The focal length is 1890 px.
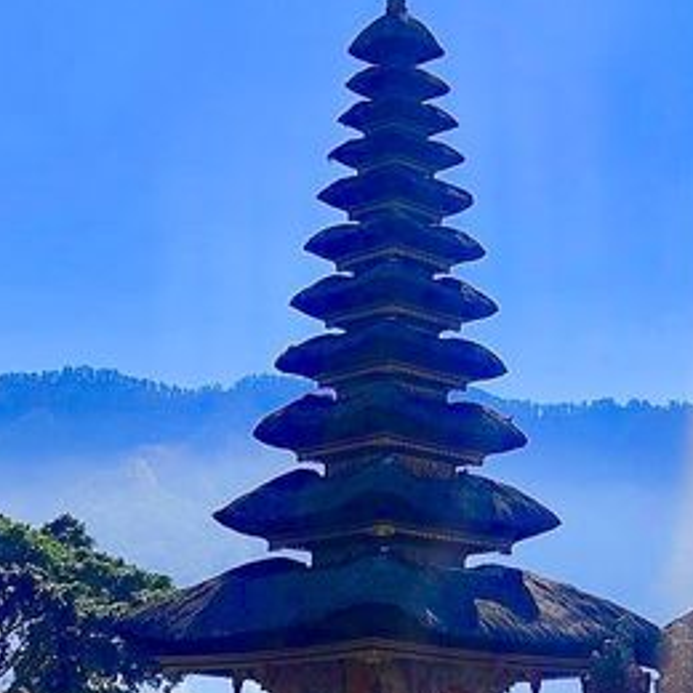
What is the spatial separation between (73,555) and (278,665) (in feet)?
84.9

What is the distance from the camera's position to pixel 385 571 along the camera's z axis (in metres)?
39.2

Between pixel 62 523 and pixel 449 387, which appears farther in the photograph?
pixel 62 523

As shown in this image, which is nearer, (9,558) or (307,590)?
(307,590)

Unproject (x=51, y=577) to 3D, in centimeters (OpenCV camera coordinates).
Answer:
(-997, 785, 6475)

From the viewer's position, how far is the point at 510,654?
39.6 metres

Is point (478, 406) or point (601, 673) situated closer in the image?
point (601, 673)

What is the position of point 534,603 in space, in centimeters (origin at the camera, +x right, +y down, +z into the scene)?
(418, 574, 4173)

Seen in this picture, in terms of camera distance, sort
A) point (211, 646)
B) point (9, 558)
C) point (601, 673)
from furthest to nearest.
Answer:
point (9, 558)
point (211, 646)
point (601, 673)

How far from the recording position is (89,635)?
65.4 metres

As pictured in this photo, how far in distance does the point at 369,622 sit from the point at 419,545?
5699mm

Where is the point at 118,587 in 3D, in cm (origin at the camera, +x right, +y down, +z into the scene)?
(-805, 856, 6732)

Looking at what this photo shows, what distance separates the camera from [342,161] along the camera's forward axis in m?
49.1

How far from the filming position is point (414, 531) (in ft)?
138

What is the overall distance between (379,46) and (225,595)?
15199 mm

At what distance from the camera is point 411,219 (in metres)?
47.0

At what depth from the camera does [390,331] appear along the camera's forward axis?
4513cm

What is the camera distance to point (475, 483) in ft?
147

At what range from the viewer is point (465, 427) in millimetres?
44820

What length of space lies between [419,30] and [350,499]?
13.9m

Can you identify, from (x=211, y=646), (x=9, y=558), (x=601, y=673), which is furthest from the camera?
(x=9, y=558)

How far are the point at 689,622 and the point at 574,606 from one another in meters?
7.85

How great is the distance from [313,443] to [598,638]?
8629 millimetres
